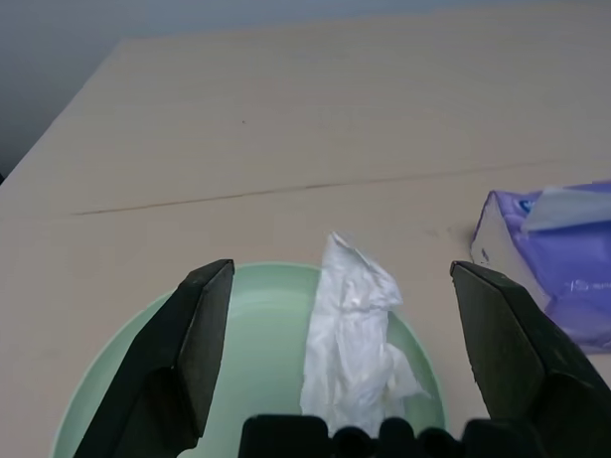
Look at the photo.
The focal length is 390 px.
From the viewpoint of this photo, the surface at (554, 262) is 8 inches away.
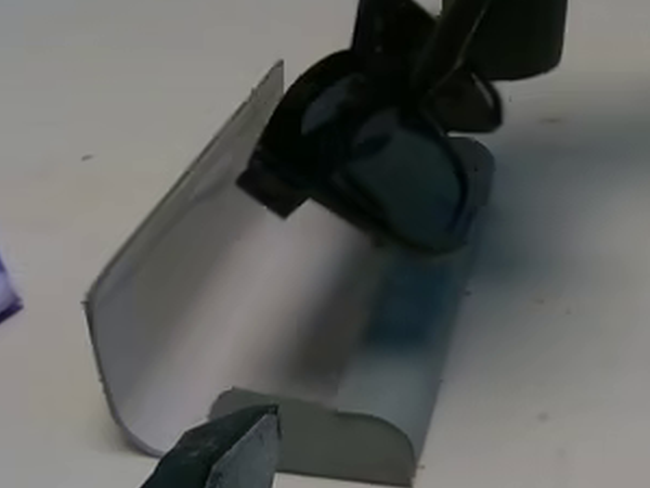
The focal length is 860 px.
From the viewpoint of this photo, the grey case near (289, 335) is 11 inches away.
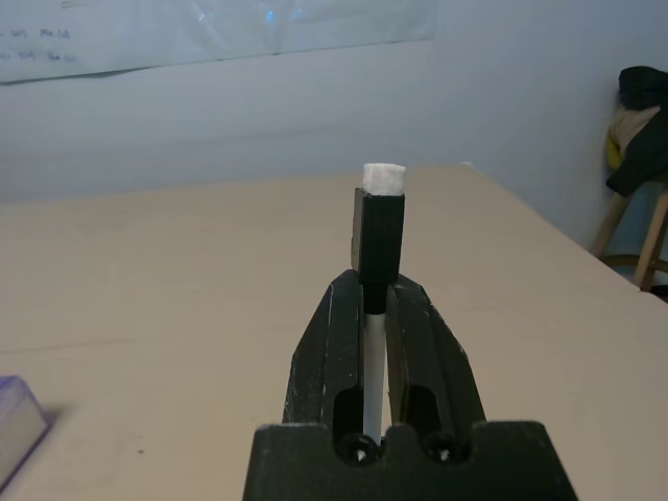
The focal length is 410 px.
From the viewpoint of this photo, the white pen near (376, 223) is 5 inches away.
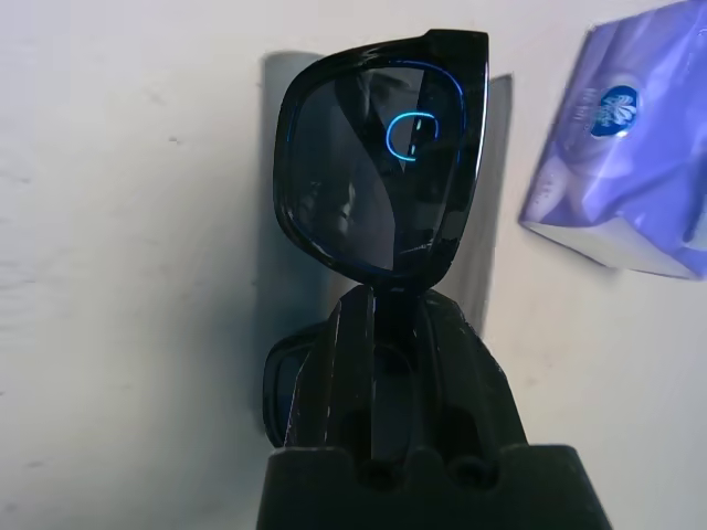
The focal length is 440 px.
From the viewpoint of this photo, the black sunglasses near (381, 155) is 4 inches away.
